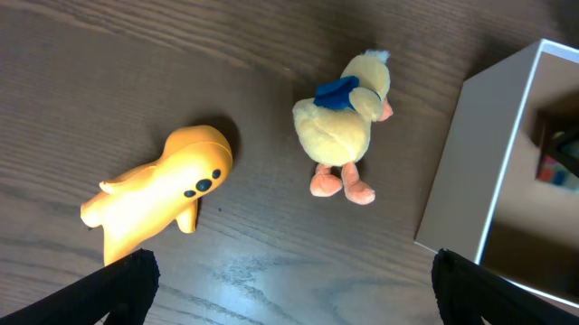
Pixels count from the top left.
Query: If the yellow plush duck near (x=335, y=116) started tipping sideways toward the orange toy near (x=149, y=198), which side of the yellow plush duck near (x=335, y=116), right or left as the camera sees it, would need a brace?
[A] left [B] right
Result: [A] left
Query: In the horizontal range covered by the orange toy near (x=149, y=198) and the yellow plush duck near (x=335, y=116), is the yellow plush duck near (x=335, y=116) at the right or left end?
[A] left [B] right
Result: [B] right
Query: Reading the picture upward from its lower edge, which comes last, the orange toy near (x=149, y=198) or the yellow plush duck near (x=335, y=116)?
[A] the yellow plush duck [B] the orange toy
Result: [A] the yellow plush duck
